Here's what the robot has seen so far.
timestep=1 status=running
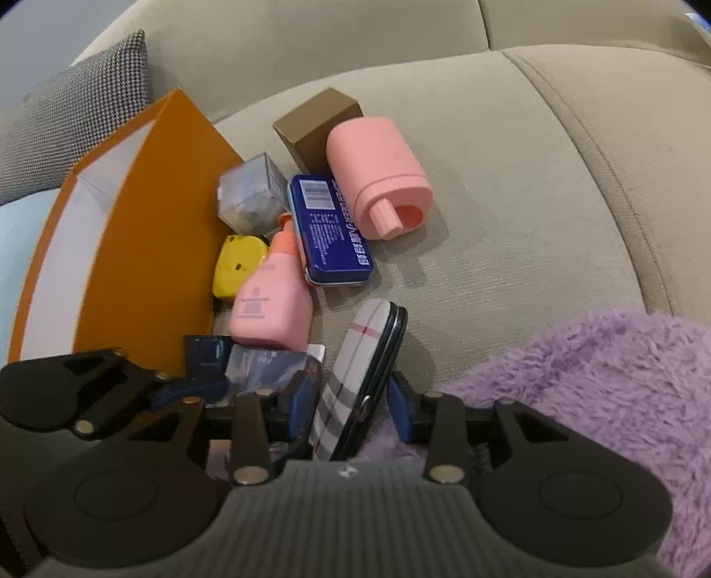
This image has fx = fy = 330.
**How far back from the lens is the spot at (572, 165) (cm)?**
roughly 20.1 centimeters

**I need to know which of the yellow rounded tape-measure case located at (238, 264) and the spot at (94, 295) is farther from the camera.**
the yellow rounded tape-measure case located at (238, 264)

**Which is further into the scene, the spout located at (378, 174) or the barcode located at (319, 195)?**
the barcode

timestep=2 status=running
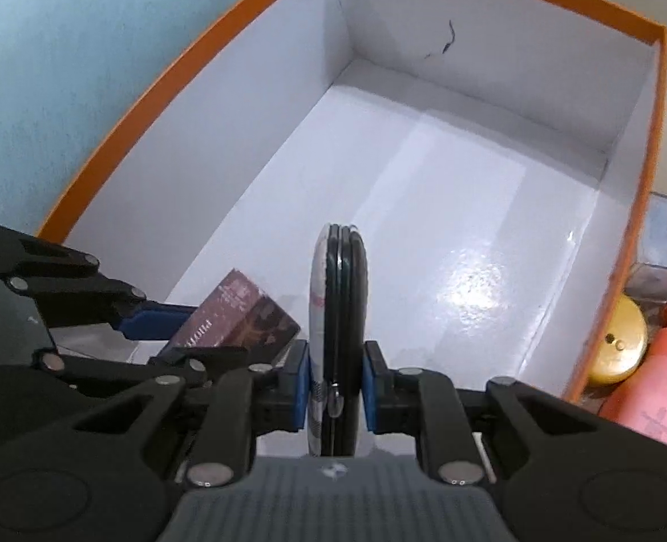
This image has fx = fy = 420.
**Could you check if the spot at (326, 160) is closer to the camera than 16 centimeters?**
no

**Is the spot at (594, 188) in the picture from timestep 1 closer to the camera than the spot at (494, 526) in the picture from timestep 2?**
no

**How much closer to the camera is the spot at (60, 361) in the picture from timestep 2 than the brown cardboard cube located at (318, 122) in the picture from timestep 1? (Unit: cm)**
9.7 centimeters

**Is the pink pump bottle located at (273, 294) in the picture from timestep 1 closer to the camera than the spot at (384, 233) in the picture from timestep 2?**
yes

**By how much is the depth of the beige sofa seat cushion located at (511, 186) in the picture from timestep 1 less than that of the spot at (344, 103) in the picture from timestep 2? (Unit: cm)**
6.8 centimeters

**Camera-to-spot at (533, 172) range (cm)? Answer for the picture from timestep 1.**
roughly 21.1 centimeters

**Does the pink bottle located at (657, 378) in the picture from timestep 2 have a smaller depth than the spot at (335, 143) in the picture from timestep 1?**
yes

